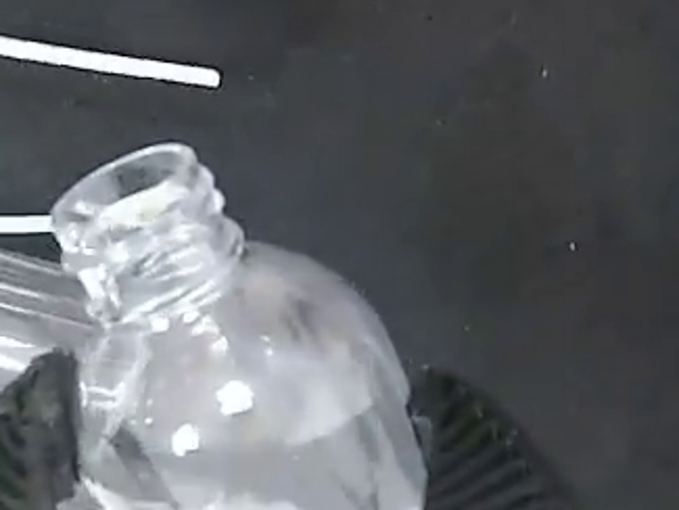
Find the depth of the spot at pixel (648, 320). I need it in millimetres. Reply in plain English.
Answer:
The depth of the spot at pixel (648, 320) is 229 millimetres.
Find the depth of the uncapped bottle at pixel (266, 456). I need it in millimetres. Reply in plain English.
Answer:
The depth of the uncapped bottle at pixel (266, 456) is 128 millimetres.
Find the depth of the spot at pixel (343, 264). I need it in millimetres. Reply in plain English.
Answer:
The depth of the spot at pixel (343, 264) is 216 millimetres.
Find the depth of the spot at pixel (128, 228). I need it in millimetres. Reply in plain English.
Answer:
The depth of the spot at pixel (128, 228) is 129 millimetres.
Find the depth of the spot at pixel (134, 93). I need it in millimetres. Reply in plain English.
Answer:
The depth of the spot at pixel (134, 93) is 199 millimetres.
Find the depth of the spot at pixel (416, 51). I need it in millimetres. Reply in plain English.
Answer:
The depth of the spot at pixel (416, 51) is 204 millimetres.
